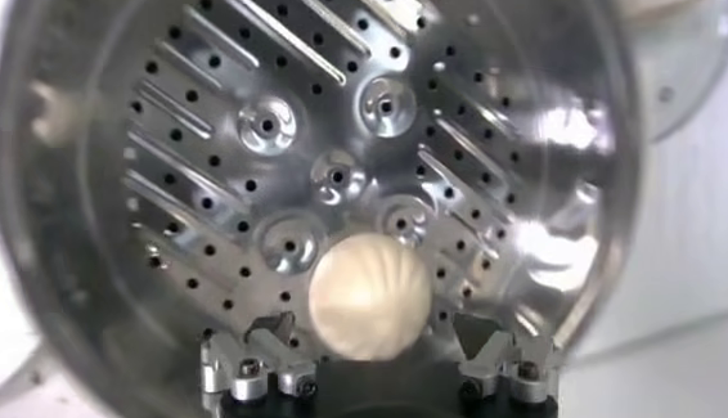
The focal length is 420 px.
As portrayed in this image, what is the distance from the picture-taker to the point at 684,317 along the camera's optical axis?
515 mm

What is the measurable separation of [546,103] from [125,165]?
0.903 feet

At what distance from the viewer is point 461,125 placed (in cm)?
29.0

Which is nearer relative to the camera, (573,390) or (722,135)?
(573,390)

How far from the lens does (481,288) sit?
284 millimetres

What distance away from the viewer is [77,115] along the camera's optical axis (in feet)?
0.783

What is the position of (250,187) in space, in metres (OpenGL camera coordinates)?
(-0.074, 0.014, -0.272)

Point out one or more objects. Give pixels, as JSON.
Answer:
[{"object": "baozi", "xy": [369, 299]}]

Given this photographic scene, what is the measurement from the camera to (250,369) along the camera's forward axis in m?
0.144

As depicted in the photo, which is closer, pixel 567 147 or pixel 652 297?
pixel 567 147

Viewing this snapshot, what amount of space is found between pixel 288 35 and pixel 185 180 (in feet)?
0.368

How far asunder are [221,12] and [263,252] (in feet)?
0.499

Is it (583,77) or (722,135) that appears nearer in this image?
(583,77)

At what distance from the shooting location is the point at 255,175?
26.9cm

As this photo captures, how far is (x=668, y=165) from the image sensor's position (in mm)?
521

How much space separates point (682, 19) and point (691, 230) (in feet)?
0.840

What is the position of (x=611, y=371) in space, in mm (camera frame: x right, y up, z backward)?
(269, -176, -455)

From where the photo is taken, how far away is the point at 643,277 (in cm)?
54.0
